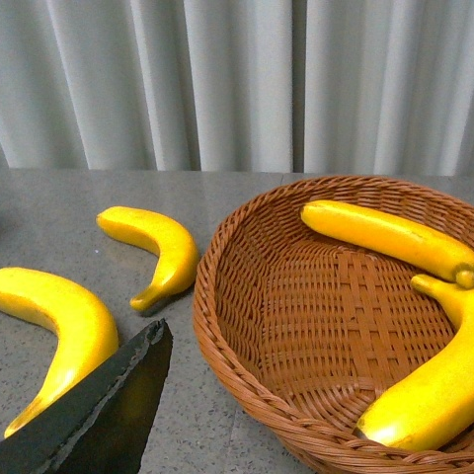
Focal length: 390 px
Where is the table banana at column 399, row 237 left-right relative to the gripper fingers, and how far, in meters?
Roughly 0.10 m right for the table banana at column 399, row 237.

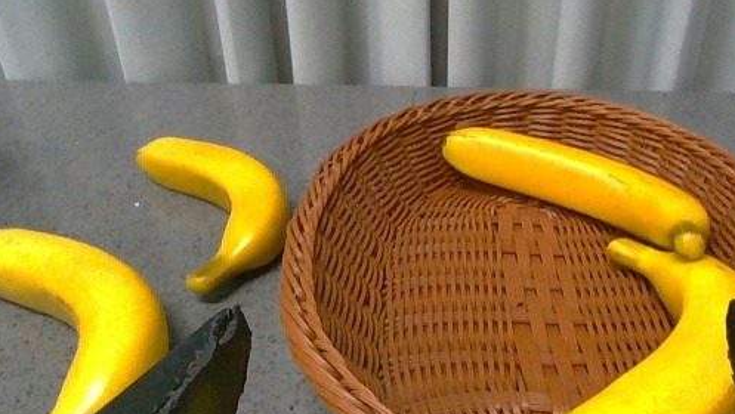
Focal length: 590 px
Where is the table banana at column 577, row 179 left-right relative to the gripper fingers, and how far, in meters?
Roughly 0.09 m right for the table banana at column 577, row 179.

